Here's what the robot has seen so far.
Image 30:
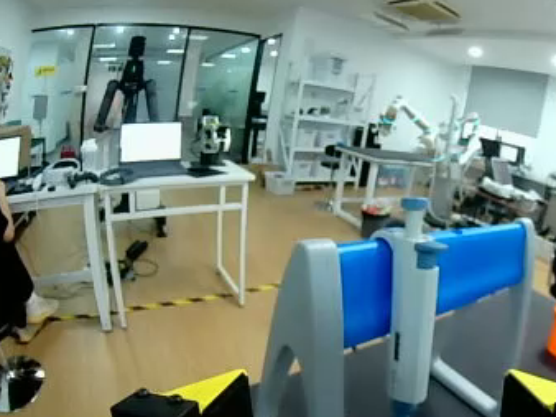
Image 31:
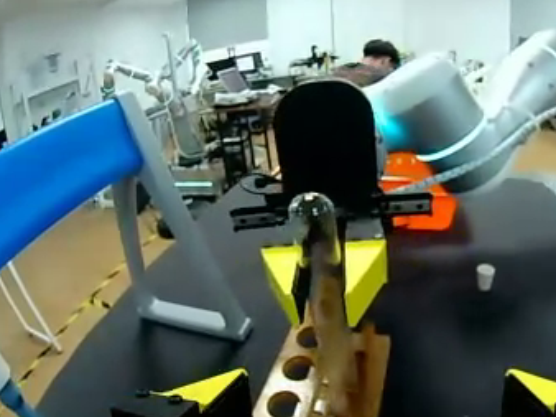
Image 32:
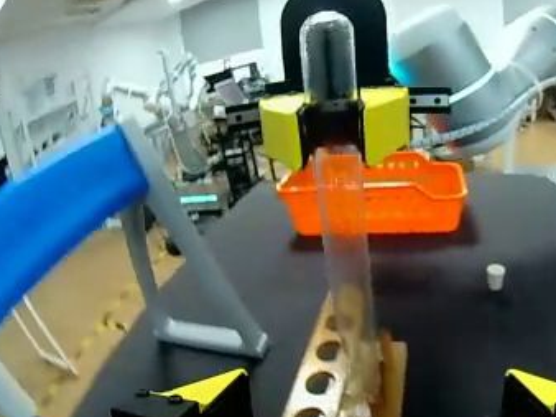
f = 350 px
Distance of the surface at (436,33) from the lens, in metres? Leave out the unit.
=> 0.29
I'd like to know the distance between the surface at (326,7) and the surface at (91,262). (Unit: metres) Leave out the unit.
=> 3.11
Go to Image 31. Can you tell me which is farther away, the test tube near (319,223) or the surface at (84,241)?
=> surface at (84,241)
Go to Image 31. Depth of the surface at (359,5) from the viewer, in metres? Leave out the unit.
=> 4.51
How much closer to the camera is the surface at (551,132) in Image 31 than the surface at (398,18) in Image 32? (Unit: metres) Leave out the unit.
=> 0.70
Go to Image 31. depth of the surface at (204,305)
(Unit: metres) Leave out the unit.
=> 0.43
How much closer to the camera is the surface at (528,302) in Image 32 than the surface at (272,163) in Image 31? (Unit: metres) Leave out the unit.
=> 3.08
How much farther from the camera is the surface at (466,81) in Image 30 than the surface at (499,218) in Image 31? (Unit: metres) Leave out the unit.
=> 5.16
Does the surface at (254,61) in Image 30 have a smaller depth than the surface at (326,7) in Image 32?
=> no
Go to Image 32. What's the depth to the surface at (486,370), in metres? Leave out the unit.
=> 0.26
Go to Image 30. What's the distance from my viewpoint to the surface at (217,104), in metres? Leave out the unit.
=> 5.68
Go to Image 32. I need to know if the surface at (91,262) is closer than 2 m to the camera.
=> no
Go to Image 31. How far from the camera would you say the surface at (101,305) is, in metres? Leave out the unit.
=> 1.83
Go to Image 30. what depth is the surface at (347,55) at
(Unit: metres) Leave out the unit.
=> 4.74
